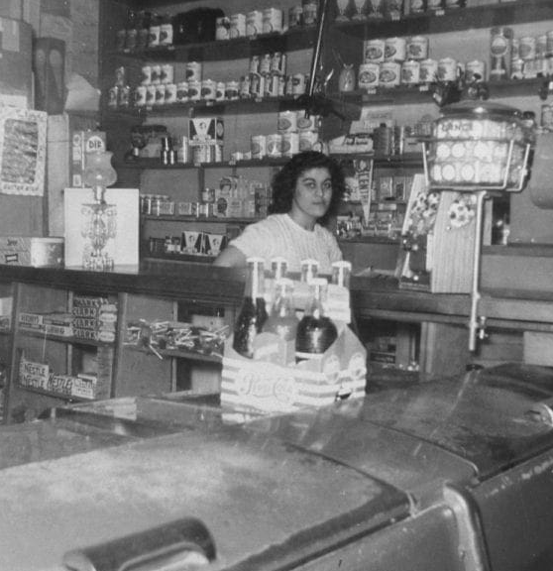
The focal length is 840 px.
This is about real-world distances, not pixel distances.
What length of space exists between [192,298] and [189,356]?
12.1 inches

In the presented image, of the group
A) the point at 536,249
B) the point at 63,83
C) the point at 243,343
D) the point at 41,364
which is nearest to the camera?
the point at 243,343

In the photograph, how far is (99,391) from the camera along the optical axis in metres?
3.31

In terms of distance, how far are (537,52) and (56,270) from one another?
3.00 m

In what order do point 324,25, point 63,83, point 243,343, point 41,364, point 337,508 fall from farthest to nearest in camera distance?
point 63,83 → point 324,25 → point 41,364 → point 243,343 → point 337,508

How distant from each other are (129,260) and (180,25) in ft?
9.25

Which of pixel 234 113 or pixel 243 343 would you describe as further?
pixel 234 113

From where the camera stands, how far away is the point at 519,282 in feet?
6.65

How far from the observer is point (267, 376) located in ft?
4.40

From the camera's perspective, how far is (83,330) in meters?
3.44

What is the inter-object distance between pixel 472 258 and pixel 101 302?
5.70 feet

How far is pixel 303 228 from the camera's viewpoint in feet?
13.7

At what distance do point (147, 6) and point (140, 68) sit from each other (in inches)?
21.2

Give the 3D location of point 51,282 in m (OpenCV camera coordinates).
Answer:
(-0.91, -0.01, 3.38)

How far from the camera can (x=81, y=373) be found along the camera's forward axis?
3.65 metres

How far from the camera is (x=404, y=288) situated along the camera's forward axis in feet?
7.51

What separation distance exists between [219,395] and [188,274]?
4.84ft

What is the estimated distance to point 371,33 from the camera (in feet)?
17.6

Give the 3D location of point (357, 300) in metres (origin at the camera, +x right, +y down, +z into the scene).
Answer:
(0.22, 0.04, 2.32)

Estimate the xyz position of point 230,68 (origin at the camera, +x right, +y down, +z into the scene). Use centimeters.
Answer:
(-34, -161, 625)

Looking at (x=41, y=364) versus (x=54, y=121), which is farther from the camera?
(x=54, y=121)

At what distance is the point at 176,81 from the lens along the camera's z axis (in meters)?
6.54

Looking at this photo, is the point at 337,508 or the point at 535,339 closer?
the point at 337,508
